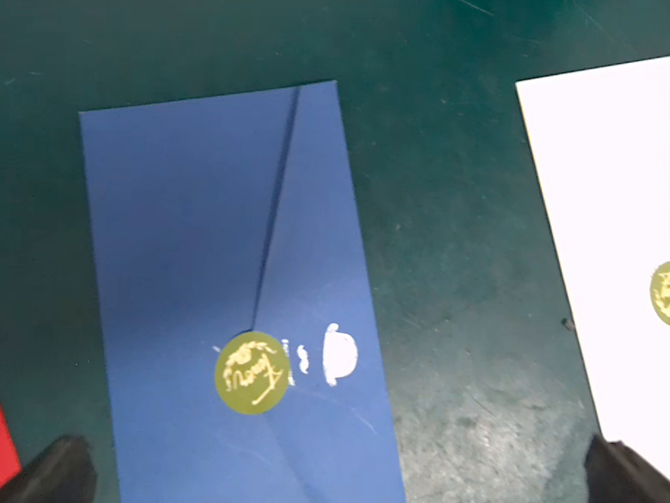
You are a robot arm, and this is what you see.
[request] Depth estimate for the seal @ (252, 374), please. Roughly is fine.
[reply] 21 centimetres
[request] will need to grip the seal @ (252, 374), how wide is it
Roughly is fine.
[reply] 3 centimetres
